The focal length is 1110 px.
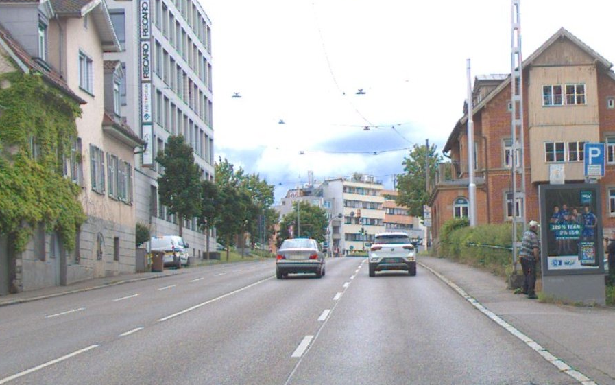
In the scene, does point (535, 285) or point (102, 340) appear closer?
point (102, 340)

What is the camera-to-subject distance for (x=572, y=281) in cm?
2435

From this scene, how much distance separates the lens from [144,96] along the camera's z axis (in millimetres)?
75557

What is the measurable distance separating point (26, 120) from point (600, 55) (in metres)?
43.6

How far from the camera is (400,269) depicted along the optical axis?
40.8 metres

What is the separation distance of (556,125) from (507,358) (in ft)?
194

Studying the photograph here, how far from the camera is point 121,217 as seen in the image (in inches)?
1997

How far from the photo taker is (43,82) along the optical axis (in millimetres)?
38181

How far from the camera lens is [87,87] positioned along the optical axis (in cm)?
4600

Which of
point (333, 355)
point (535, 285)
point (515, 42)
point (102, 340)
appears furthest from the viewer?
point (515, 42)

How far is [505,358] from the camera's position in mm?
13734

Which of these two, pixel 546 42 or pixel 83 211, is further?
pixel 546 42

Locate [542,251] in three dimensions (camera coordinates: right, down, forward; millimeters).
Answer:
(5485, 1304, 25436)

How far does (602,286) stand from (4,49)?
2213 cm

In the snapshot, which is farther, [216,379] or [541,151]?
[541,151]

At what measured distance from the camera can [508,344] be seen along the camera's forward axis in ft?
51.0

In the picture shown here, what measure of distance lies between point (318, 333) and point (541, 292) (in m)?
8.80

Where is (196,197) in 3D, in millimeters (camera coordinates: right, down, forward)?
(-7556, 366, 76686)

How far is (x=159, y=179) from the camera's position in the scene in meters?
77.2

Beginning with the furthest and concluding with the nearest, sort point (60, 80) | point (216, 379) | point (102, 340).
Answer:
point (60, 80) > point (102, 340) > point (216, 379)

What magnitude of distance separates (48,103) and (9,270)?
6.74 metres

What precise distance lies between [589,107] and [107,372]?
62.0 metres

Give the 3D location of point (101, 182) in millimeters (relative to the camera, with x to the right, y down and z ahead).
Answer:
(-8604, -357, 47534)
